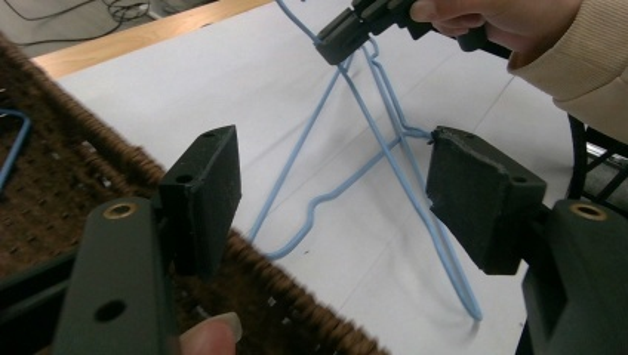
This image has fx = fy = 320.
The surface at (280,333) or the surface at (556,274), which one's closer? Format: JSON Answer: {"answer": "surface at (556,274)"}
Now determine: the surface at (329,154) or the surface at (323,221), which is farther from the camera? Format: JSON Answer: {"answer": "surface at (329,154)"}
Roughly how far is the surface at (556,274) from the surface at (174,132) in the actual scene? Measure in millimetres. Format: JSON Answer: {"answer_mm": 324}
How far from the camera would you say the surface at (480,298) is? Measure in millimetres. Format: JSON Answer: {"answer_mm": 241}
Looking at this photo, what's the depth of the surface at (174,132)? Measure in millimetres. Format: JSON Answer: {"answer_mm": 321}
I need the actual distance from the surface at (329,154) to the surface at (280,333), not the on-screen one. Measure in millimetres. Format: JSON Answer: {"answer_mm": 210}
